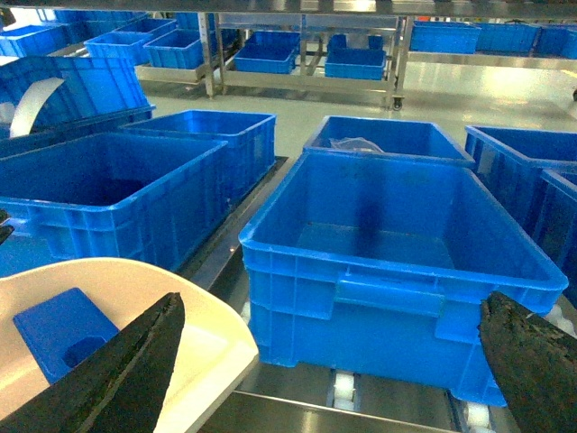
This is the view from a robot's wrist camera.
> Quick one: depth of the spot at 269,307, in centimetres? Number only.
39.9
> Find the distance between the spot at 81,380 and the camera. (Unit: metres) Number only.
0.065
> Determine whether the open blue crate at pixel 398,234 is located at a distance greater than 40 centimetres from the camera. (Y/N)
Y.
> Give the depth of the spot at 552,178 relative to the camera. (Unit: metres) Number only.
0.654
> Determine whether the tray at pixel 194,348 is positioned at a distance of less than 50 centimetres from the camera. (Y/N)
Y.
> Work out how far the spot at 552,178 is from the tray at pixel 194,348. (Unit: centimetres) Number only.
68.9
